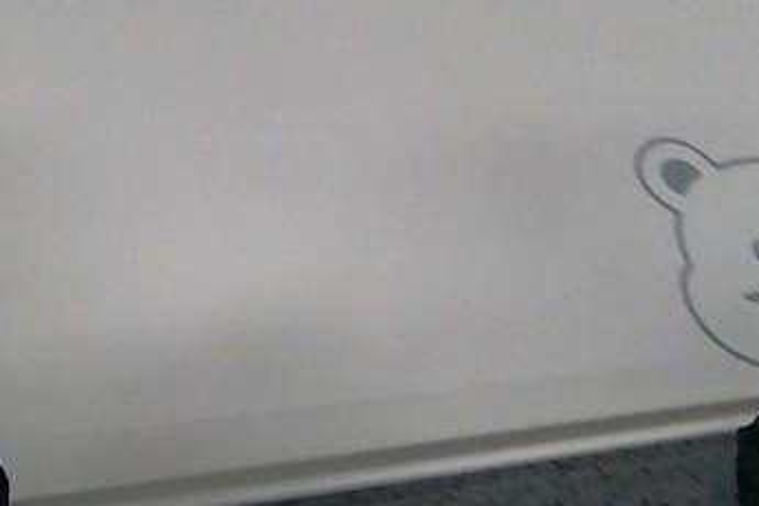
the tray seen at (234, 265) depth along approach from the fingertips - 14 centimeters.
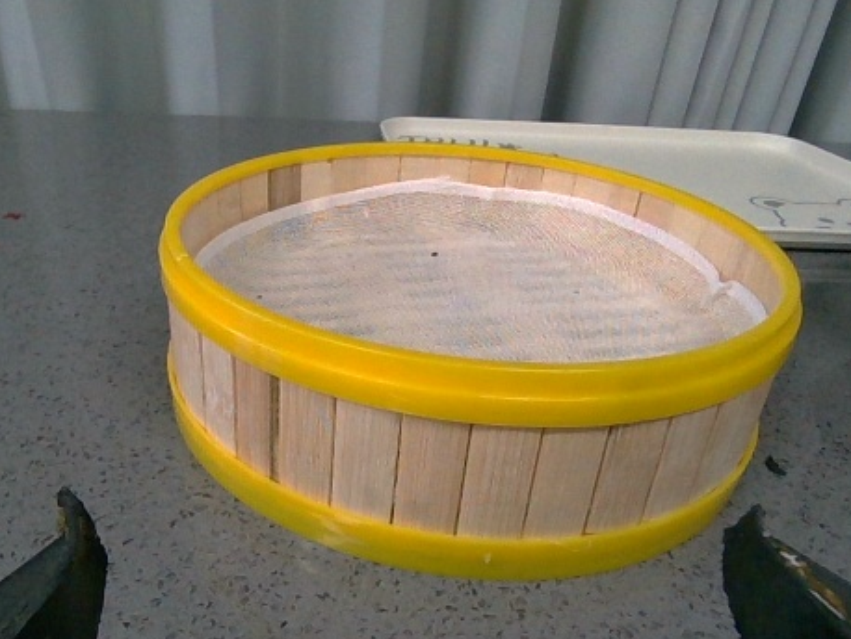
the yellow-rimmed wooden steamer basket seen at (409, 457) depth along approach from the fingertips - 8 centimeters.
